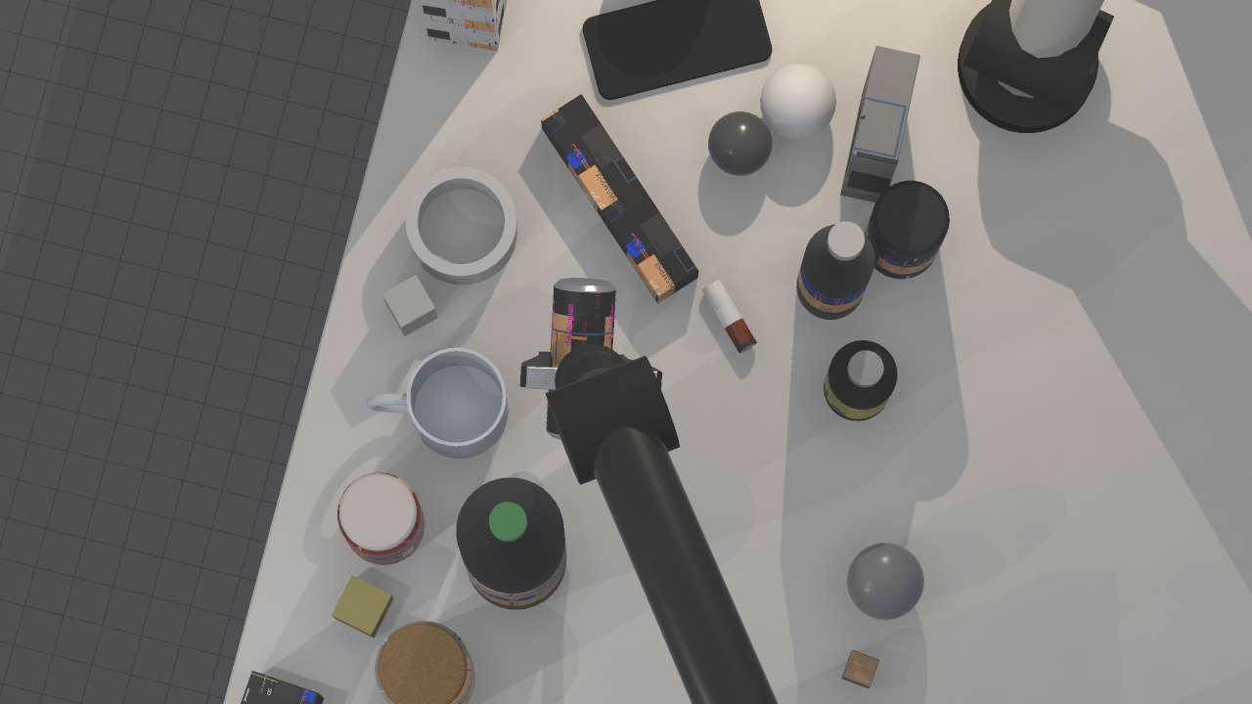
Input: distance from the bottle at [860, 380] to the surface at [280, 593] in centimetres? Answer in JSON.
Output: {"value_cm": 54}
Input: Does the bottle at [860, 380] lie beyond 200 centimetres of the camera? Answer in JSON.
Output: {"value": true}
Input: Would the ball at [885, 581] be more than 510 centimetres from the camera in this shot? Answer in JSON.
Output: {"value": false}
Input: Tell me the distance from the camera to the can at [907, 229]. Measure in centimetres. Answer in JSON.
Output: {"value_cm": 338}
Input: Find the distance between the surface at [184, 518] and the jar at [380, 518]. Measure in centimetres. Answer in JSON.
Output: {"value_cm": 96}
